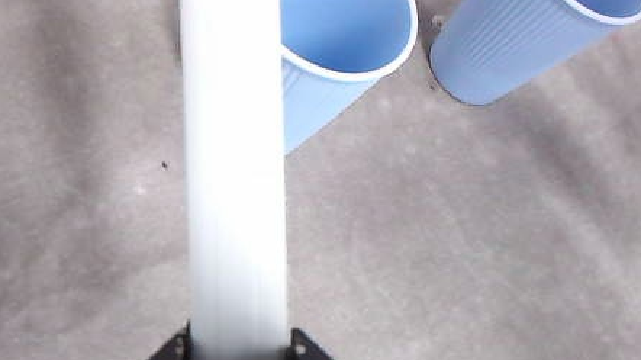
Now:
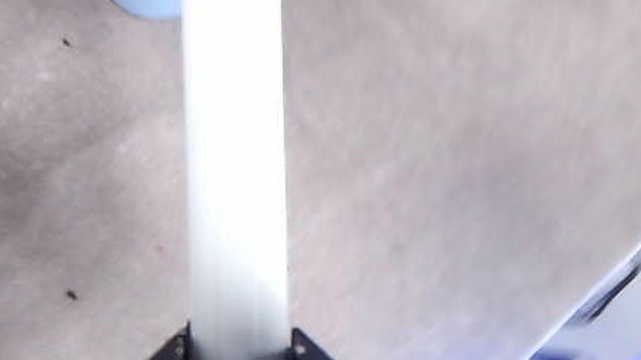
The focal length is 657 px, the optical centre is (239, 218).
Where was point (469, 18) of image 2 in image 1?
[514, 223]
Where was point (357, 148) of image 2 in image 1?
[399, 318]
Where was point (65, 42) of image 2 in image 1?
[164, 165]
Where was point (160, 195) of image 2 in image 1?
hidden
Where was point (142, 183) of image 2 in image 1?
hidden
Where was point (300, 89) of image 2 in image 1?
[358, 252]
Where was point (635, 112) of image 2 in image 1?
out of view
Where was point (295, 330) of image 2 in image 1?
on the gripper
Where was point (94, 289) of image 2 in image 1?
out of view
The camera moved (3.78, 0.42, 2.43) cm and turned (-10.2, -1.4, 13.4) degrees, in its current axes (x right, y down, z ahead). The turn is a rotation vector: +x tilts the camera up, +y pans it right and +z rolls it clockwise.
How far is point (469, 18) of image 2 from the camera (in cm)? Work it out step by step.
In image 1: (514, 223)
Lens distortion: small
Corrected for the turn = (514, 223) rotated by (10.2, 1.4, -13.4) degrees = (519, 37)
Parallax in x = 519 − 469 = 50 px
Pixels from centre = 519 − 239 = 280 px
Depth = (focal length × move right − pixels from centre × move ahead) ÷ parallax = (657 × 3.78 − 280 × 2.43) ÷ 50 = (2483.46 − 680.4) ÷ 50 = 1803.06 ÷ 50 = 36.1 cm
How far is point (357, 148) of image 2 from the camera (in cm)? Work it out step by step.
In image 1: (399, 318)
Lens distortion: small
Corrected for the turn = (399, 318) rotated by (10.2, 1.4, -13.4) degrees = (420, 160)
Parallax in x = 420 − 357 = 63 px
Pixels from centre = 420 − 239 = 181 px
Depth = (focal length × move right − pixels from centre × move ahead) ÷ parallax = (657 × 3.78 − 181 × 2.43) ÷ 63 = (2483.46 − 439.83) ÷ 63 = 2043.63 ÷ 63 = 32.4 cm
